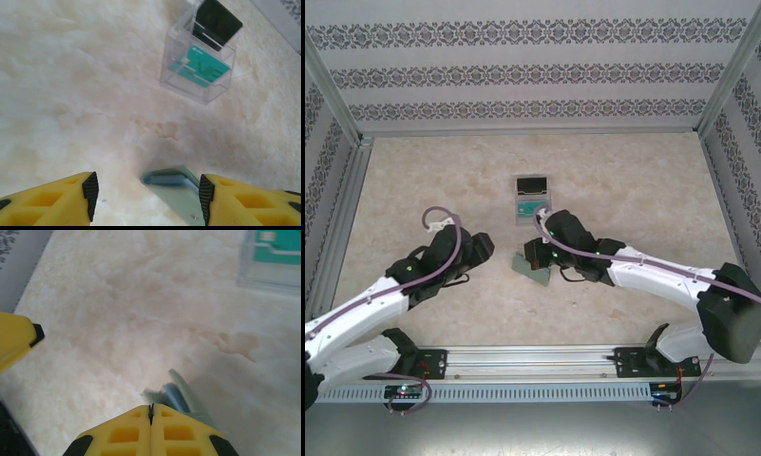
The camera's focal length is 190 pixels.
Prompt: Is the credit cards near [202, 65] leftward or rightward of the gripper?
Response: right

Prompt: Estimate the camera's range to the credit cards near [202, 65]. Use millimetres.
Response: ~282 mm

